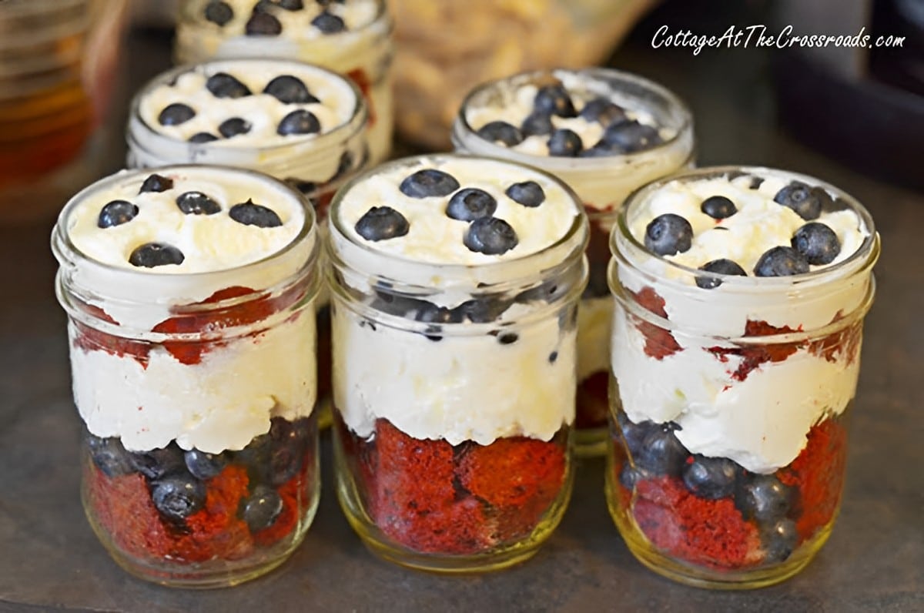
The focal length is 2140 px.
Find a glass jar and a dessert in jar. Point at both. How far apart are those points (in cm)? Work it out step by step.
Glass jar: pixel (192, 383), depth ≈ 56.6 cm
Dessert in jar: pixel (735, 371), depth ≈ 56.6 cm
Difference across the image ≈ 14.4 cm
Depth difference = 56.6 - 56.6 = 0.0 cm
Total distance = √(difference across the image² + depth difference²) = √(14.4² + 0.0²) = 14.4 cm
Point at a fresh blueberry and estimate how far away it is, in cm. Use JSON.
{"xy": [429, 184], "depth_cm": 59.4}
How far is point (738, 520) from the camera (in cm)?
58.4
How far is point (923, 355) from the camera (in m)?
0.71
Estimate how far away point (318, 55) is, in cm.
70.2
